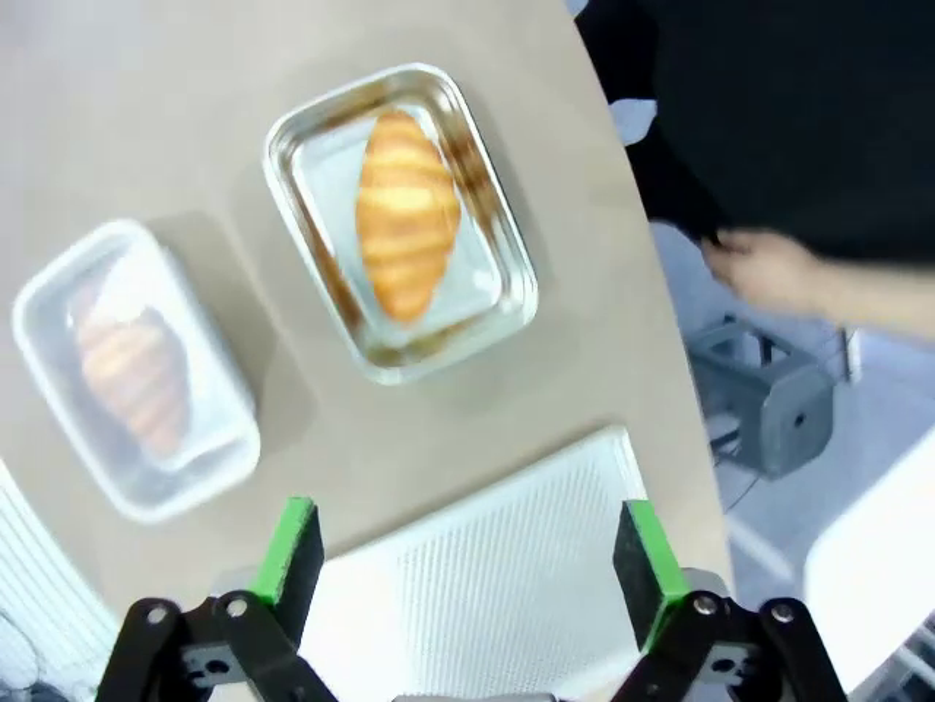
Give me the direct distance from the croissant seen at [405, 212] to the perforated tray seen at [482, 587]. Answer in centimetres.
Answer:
approximately 33.1 cm
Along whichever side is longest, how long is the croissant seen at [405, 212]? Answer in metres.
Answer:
approximately 0.126 m
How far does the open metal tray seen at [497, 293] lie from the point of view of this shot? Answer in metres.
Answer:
approximately 0.385 m
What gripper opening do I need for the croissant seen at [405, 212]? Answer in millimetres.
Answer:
approximately 67 mm
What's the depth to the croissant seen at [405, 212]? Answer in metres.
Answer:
approximately 0.313 m
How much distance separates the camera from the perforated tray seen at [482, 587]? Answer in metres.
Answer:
approximately 0.453 m
